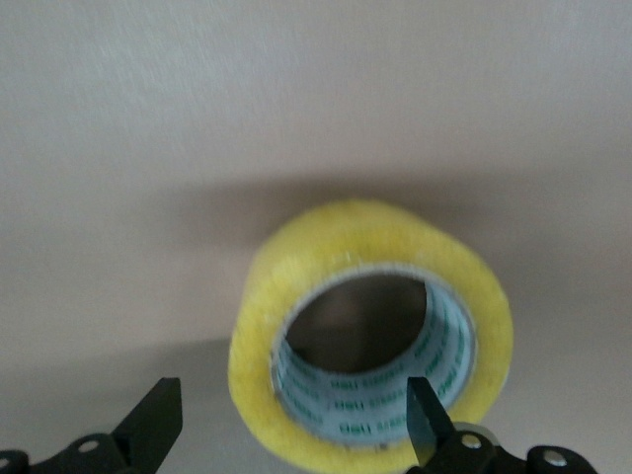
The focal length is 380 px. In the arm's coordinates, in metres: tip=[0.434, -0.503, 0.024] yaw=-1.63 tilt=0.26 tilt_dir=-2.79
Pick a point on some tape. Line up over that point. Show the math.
Tape: pixel (370, 337)
Spot straight below the gripper: (295, 386)
Offset right in the image ~ 0.040 m
Offset up in the image ~ 0.004 m
Image right, in the arm's axes = (cos(yaw), sin(yaw)) = (cos(-1.63), sin(-1.63)) = (-0.059, -0.998)
Image up, in the arm's axes = (-sin(yaw), cos(yaw)) = (0.998, -0.059)
Move = offset right * image right + offset up * image up = 0.040 * (-0.059, -0.998) + 0.004 * (0.998, -0.059) = (0.002, -0.040) m
Target = tip + move = (0.434, -0.503) + (0.002, -0.040) = (0.436, -0.543) m
Distance to move = sqrt(0.002**2 + (-0.040)**2) = 0.040 m
Lined up before the move (within 0.02 m)? 0.040 >= 0.02, so no
